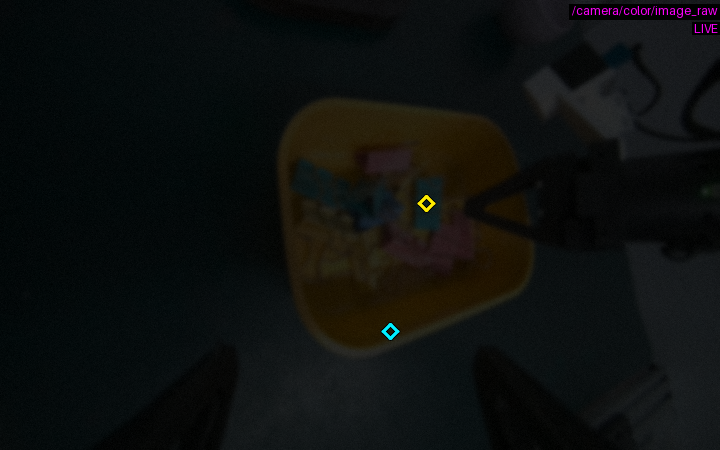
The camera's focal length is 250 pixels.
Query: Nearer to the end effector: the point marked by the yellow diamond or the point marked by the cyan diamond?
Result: The closer one is the point marked by the cyan diamond.
